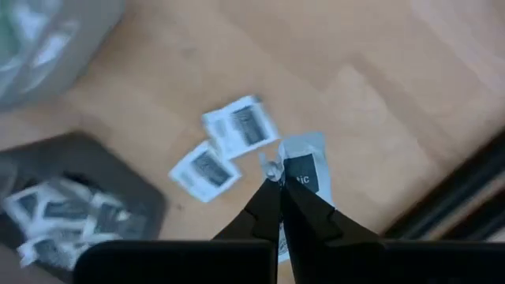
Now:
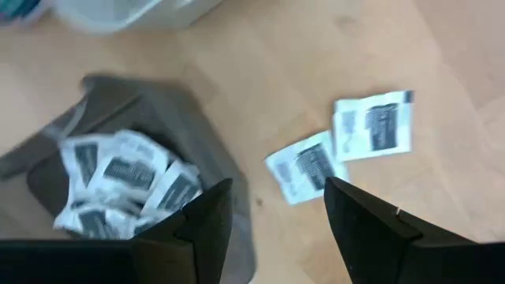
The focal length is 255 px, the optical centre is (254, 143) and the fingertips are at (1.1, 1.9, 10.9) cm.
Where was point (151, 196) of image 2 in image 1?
[86, 224]
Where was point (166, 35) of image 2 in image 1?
[56, 98]
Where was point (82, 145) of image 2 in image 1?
[22, 198]
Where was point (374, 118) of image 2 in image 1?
[237, 121]
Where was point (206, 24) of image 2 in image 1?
[85, 79]
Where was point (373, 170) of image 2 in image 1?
[257, 160]
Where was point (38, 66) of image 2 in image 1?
out of view
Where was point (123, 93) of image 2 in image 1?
[39, 152]
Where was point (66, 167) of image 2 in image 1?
[15, 218]
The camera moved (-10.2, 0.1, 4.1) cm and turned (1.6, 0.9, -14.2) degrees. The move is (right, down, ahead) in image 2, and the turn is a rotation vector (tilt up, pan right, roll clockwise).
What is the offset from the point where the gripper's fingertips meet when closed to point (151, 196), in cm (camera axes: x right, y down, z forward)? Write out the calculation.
In image 1: (86, 224)
Lens distortion: small
With the camera's turn undone = (86, 224) rotated by (-1.6, -0.9, 14.2) degrees = (63, 188)
Shift in x = 63 − 151 = -88 px
Pixels from centre = 63 − 254 = -191 px
Depth = (focal length × move right − pixels from centre × move ahead) ÷ shift = (255 × (-10.2) − (-191) × 4.1) ÷ (-88) = (-2601 − (-783.1)) ÷ (-88) = -1817.9 ÷ (-88) = 20.7 cm
Right of the camera = (x − centre x) × depth ÷ focal length = (151 − 254) × 20.7 ÷ 255 = -8.4 cm
Down from the camera = (y − centre y) × depth ÷ focal length = (196 − 143) × 20.7 ÷ 255 = 4.3 cm
Offset = (right, down, depth) − fingertips = (-8.4, 4.3, 20.7) − (1.1, 1.9, 10.9) = (-9.5, 2.4, 9.8) cm
Would the fingertips close on that exact spot? no
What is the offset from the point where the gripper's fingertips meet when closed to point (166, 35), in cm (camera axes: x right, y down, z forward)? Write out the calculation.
In image 1: (56, 98)
Lens distortion: small
With the camera's turn undone = (56, 98) rotated by (-1.6, -0.9, 14.2) degrees = (67, 57)
Shift in x = 67 − 166 = -99 px
Pixels from centre = 67 − 254 = -187 px
Depth = (focal length × move right − pixels from centre × move ahead) ÷ shift = (255 × (-10.2) − (-187) × 4.1) ÷ (-99) = (-2601 − (-766.7)) ÷ (-99) = -1834.3 ÷ (-99) = 18.5 cm
Right of the camera = (x − centre x) × depth ÷ focal length = (166 − 254) × 18.5 ÷ 255 = -6.4 cm
Down from the camera = (y − centre y) × depth ÷ focal length = (35 − 143) × 18.5 ÷ 255 = -7.8 cm
Offset = (right, down, depth) − fingertips = (-6.4, -7.8, 18.5) − (1.1, 1.9, 10.9) = (-7.5, -9.7, 7.6) cm
Would the fingertips close on that exact spot? no
